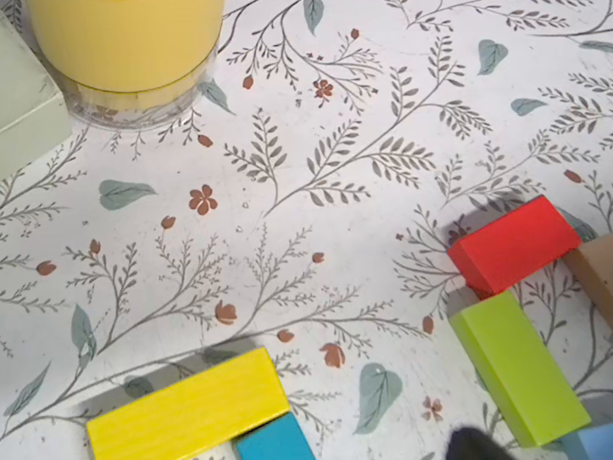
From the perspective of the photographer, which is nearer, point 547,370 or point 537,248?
point 547,370

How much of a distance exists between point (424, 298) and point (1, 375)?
0.717ft

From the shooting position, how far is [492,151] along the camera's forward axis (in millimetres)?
377

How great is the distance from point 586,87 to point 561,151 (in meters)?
0.054

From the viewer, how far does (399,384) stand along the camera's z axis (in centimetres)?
31.2

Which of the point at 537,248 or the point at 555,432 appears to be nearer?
the point at 555,432

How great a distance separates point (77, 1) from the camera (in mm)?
224

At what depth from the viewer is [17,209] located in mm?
294

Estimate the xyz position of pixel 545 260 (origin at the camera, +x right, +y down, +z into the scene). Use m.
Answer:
(0.117, 0.011, 0.338)

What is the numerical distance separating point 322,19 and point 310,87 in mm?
57

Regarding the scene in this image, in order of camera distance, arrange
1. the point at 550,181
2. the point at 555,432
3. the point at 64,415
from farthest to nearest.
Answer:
the point at 550,181 > the point at 555,432 > the point at 64,415

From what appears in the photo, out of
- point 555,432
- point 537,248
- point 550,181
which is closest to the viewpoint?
point 555,432

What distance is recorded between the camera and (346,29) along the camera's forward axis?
0.392m

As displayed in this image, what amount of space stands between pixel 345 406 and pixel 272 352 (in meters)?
0.040

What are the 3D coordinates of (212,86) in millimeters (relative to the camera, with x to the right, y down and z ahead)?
(-60, -85, 352)

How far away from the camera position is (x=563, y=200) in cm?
37.4

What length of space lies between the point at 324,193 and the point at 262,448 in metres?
0.133

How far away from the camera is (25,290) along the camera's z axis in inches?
11.03

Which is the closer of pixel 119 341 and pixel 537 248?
pixel 119 341

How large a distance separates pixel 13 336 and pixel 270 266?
13.7 centimetres

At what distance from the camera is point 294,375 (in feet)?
0.987

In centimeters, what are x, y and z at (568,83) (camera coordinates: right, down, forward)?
(16.3, -9.2, 41.0)

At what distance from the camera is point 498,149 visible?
0.379 m
